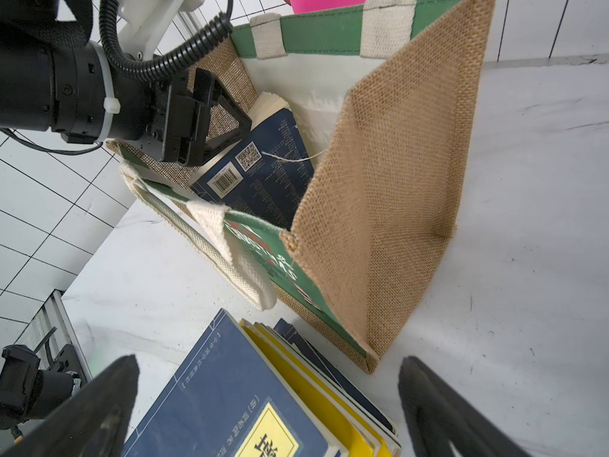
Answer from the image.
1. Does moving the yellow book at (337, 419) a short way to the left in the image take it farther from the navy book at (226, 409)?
no
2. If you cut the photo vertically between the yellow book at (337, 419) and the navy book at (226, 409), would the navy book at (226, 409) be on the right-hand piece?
no
